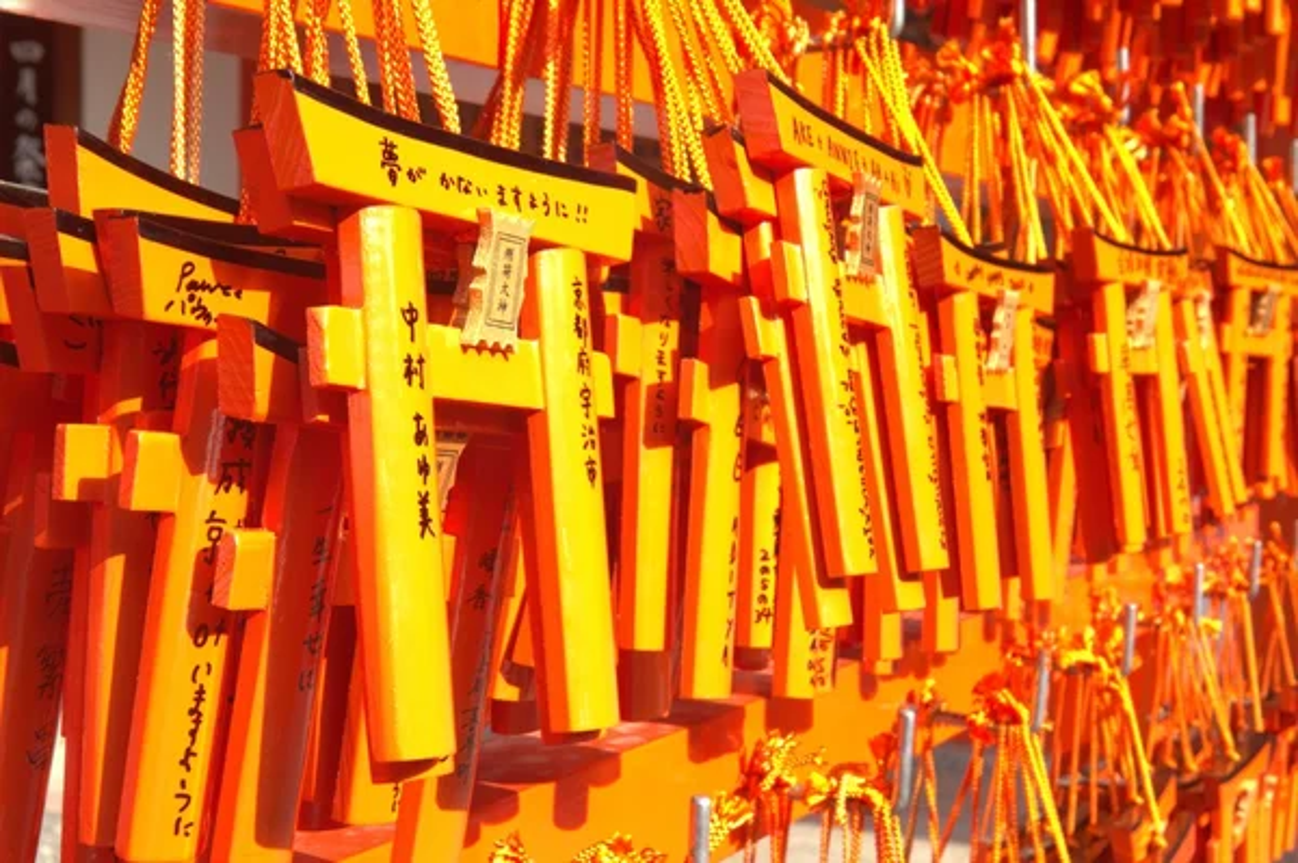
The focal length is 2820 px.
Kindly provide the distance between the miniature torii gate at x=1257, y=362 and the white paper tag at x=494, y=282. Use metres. 0.89 metres.
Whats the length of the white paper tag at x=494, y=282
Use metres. 0.04 metres.
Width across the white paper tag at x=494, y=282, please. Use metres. 0.02 metres.
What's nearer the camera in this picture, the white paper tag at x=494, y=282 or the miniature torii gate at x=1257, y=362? The white paper tag.
